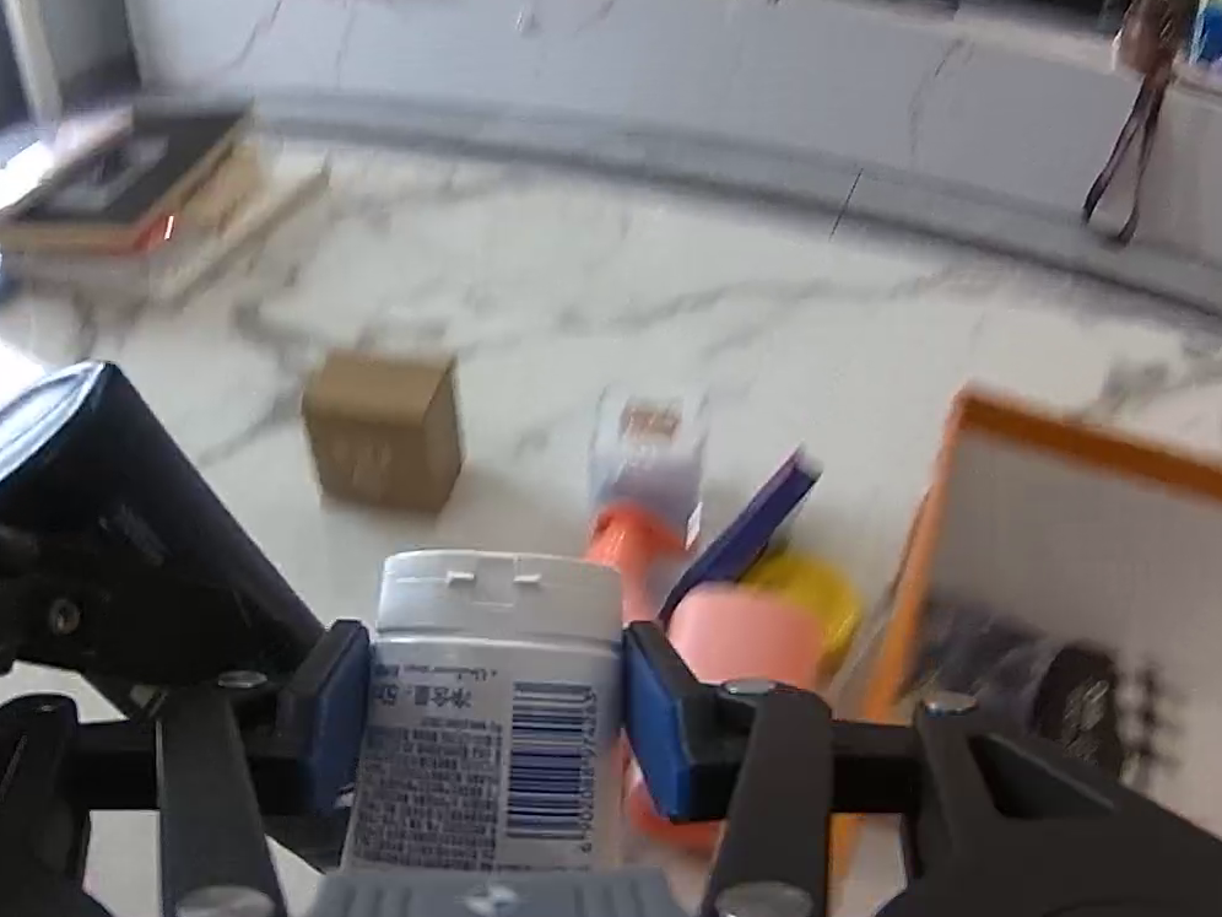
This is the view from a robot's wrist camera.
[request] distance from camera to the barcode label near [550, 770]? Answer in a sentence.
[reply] The image puts the barcode label near [550, 770] at a depth of 11.5 cm.
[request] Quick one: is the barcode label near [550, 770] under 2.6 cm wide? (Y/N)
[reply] Y
